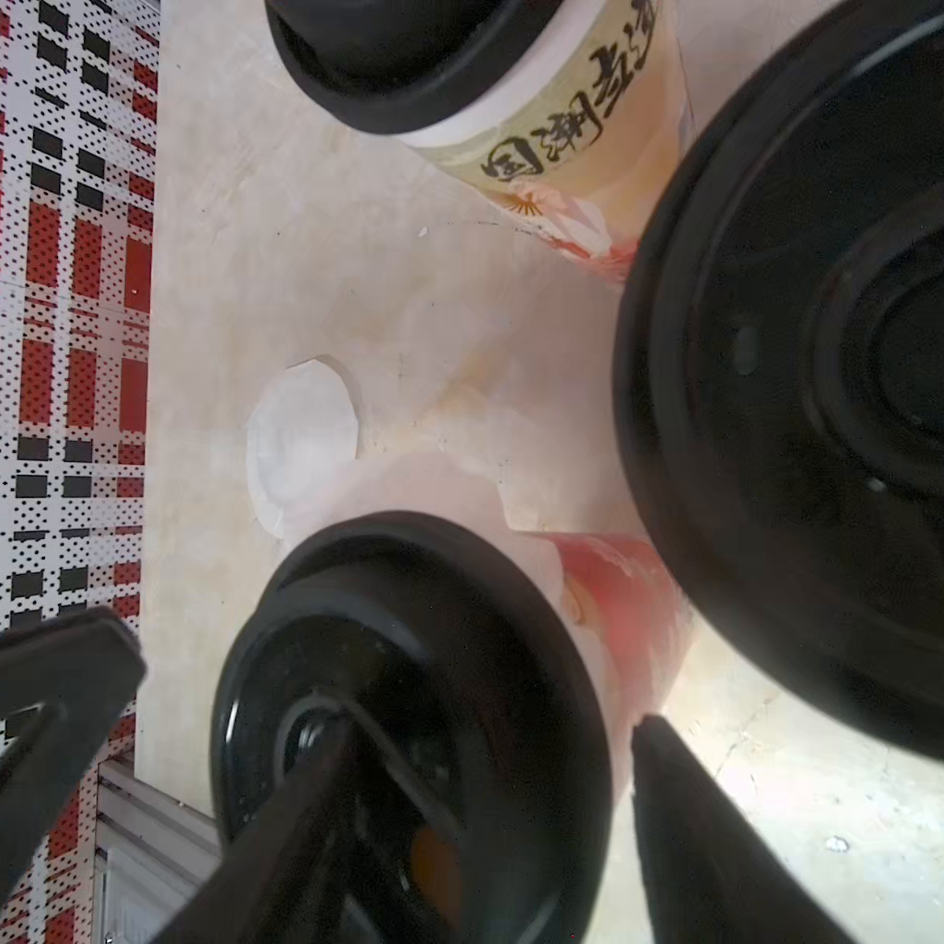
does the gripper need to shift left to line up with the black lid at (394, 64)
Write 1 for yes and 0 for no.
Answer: 1
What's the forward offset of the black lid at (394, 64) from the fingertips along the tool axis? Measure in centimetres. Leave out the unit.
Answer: 6.6
